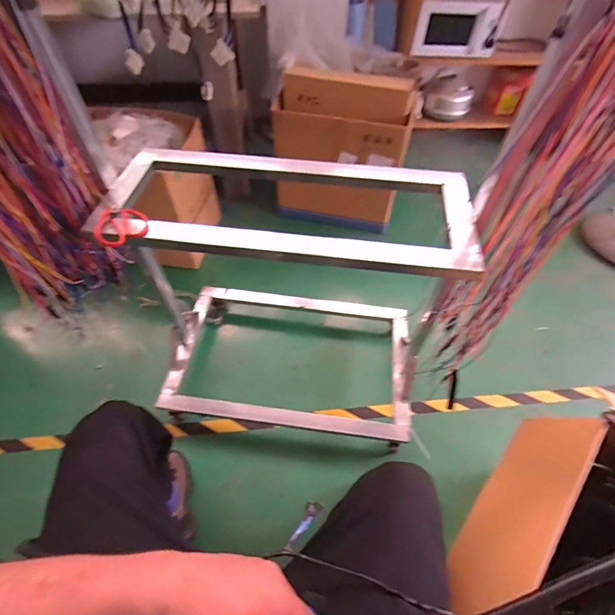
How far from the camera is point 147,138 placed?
1.29 m

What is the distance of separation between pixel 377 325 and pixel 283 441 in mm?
546

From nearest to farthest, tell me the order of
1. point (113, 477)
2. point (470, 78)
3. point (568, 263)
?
point (113, 477) → point (568, 263) → point (470, 78)

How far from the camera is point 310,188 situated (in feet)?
5.68

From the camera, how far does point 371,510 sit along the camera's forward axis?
0.55 m

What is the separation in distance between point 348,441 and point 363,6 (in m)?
1.99

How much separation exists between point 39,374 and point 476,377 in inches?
72.92

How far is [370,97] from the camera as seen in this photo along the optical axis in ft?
4.51

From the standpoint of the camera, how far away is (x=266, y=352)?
4.755ft

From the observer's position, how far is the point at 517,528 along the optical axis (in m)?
0.69

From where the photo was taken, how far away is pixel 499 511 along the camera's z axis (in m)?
0.73

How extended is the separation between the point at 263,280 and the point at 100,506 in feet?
3.89

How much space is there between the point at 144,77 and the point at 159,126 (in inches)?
7.89

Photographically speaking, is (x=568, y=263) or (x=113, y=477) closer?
(x=113, y=477)

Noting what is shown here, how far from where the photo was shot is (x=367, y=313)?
1381 millimetres

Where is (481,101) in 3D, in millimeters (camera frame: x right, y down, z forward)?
(1006, -1192, 2066)

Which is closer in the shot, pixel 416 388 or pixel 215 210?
pixel 416 388

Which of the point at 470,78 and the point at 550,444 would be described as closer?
the point at 550,444

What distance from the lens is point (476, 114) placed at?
2109 millimetres

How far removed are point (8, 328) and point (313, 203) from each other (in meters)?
1.39

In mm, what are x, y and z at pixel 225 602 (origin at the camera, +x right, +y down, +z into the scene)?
(-69, 249, 301)

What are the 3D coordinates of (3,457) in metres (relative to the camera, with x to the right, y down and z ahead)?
(-0.971, 0.479, 1.140)

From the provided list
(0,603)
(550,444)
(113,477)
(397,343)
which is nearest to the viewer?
(0,603)
